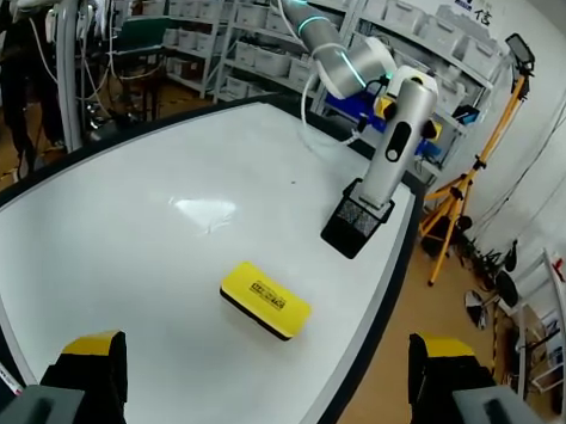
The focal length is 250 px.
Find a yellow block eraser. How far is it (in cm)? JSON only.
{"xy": [281, 312], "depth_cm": 28.3}
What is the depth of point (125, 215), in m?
0.35
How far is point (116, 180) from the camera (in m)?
0.39
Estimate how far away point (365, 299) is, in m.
0.36
